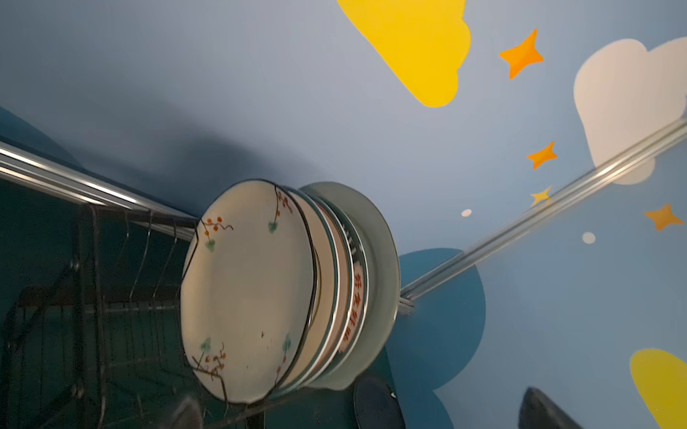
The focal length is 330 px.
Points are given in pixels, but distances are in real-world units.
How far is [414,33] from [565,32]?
240 mm

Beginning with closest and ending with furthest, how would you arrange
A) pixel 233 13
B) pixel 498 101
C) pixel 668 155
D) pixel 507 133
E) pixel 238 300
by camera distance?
pixel 238 300 < pixel 233 13 < pixel 498 101 < pixel 507 133 < pixel 668 155

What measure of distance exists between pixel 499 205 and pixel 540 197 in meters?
0.113

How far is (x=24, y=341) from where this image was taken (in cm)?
40.9

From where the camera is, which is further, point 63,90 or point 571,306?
point 571,306

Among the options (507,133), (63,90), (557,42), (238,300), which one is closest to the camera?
(238,300)

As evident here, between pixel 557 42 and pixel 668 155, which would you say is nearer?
pixel 557 42

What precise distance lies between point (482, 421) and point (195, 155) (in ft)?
2.729

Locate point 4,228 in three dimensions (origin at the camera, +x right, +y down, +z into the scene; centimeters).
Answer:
(-45.2, 1.5, 45.9)

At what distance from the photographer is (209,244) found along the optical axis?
36.5 cm

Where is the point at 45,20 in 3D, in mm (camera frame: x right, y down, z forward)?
(-310, -192, 360)

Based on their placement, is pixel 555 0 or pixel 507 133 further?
pixel 507 133

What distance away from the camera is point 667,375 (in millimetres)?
582

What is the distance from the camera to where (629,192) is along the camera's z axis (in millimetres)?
724

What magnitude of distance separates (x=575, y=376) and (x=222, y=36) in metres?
0.881

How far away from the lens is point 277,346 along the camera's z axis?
29.0 cm

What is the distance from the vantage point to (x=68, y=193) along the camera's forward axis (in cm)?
47.6

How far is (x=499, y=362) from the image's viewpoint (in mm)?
788

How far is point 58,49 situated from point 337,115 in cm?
33.4

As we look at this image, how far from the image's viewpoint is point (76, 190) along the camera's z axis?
481 mm

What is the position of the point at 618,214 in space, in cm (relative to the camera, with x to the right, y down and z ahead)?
(64.2, 0.0, 72.2)

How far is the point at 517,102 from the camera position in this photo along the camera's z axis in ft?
1.813

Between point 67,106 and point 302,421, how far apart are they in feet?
1.968
